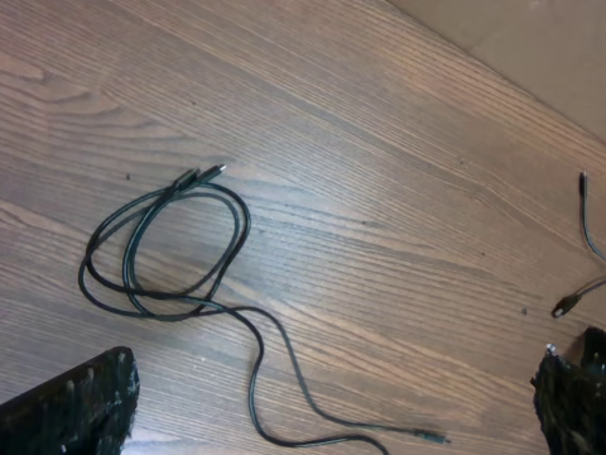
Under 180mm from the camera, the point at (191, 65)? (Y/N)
N
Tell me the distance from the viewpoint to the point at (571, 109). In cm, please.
53.9cm
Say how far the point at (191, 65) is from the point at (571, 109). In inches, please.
19.8in
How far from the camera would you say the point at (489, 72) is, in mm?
527mm
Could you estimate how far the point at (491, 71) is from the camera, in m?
0.528m
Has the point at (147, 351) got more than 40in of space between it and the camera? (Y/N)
N
